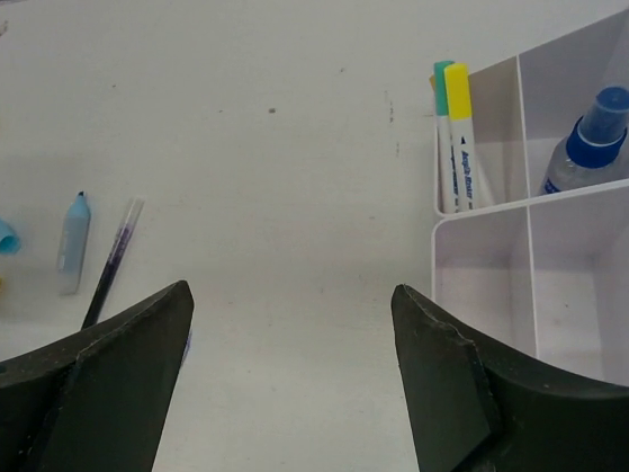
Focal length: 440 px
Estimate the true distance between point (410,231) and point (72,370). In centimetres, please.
28.1

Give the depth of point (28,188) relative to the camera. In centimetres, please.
47.6

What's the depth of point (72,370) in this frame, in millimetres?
76

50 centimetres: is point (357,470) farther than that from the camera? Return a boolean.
false

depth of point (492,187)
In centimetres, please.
31.7

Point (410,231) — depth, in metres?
0.331

